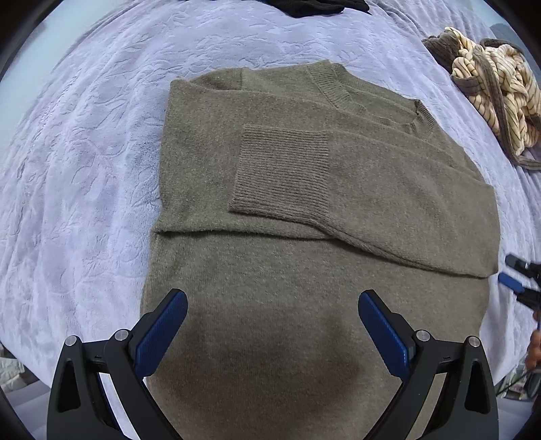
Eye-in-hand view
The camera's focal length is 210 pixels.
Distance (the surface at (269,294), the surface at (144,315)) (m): 0.093
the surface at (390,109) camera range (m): 0.194
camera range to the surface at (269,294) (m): 0.150
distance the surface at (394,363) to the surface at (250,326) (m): 0.108
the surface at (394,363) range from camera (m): 0.061
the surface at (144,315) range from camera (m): 0.077
